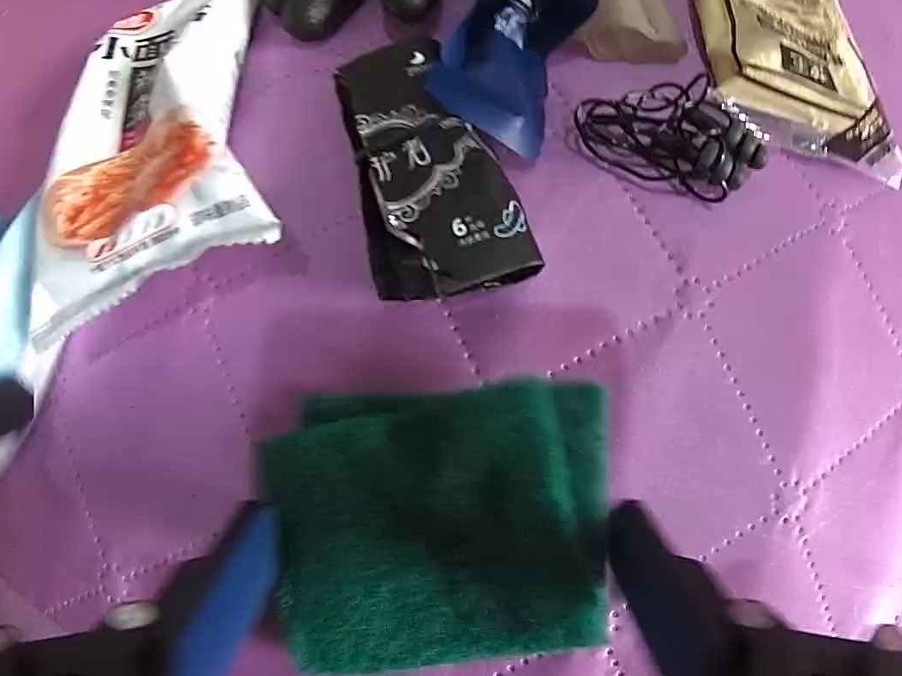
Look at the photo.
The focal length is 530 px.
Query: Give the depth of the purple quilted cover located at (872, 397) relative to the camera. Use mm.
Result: around 117 millimetres
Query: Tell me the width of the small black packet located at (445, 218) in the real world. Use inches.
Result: around 1.3 inches
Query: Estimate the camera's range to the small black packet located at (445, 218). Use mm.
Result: around 114 millimetres
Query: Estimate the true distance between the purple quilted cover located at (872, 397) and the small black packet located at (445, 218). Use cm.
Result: around 13.1 centimetres
